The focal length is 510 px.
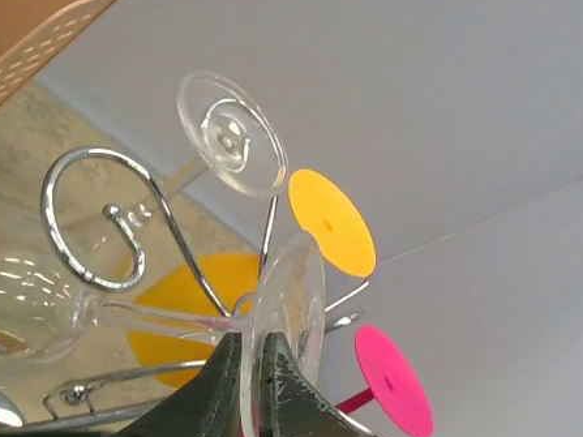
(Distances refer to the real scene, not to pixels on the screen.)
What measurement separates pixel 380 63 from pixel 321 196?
42.3cm

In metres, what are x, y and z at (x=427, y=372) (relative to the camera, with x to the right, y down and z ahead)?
(0.231, 0.262, 0.846)

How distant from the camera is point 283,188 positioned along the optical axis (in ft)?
0.858

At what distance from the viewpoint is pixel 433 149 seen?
803 mm

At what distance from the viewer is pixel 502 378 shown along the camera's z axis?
0.772 metres

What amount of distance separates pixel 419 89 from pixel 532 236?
352 mm

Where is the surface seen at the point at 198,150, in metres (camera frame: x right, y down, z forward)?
(-0.041, -0.029, 0.225)

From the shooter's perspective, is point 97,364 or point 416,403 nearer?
point 416,403

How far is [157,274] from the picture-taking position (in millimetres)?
669

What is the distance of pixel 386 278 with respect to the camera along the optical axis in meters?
1.001

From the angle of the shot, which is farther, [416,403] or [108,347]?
[108,347]

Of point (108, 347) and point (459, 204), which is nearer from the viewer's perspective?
point (108, 347)

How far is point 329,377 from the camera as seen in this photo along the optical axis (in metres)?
0.939

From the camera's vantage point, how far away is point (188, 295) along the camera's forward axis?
0.340 meters

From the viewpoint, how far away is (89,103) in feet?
2.264

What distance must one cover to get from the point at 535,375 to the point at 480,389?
8.4 centimetres

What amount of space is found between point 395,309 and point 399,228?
0.152 metres

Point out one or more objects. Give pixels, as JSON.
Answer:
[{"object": "wine glass", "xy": [9, 313]}]
